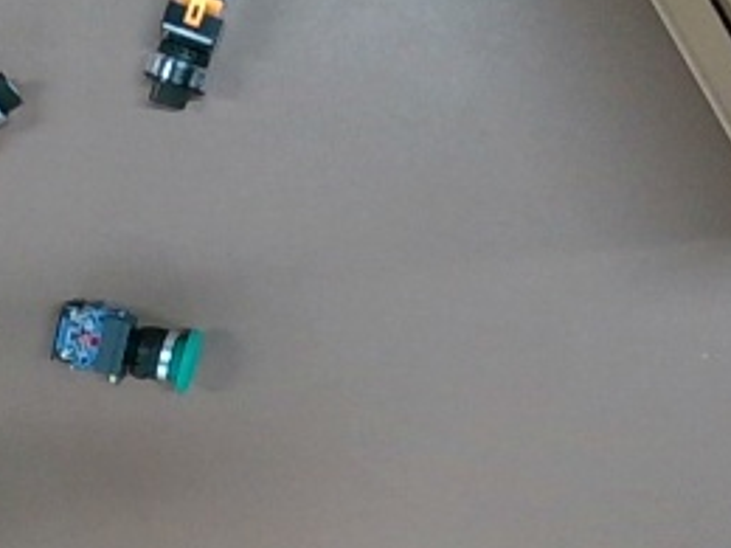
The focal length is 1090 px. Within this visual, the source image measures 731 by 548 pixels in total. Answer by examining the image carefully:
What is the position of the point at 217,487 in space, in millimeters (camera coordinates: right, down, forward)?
(-88, 127, 636)

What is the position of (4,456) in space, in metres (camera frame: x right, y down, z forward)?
(-0.215, 0.108, 0.625)

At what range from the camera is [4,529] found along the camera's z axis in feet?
2.070

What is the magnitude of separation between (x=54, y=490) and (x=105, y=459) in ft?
0.121

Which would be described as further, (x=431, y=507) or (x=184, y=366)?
(x=431, y=507)

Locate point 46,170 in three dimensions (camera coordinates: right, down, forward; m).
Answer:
(-0.179, -0.058, 0.602)

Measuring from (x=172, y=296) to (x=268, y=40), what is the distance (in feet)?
0.498

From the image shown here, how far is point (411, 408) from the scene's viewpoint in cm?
63.6

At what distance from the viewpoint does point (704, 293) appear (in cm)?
63.6

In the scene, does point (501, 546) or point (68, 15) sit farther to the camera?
point (501, 546)

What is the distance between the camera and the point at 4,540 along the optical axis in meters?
0.632

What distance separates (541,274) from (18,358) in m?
0.304

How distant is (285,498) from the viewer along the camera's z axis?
2.098 feet

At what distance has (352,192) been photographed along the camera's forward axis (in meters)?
0.615

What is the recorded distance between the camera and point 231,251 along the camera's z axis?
0.616 m

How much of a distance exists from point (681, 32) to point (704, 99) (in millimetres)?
42

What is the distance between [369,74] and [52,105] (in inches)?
6.94

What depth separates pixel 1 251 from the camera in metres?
0.607

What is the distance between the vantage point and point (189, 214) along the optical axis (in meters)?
0.611

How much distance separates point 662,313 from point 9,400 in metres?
0.380

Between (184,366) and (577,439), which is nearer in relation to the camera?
(184,366)
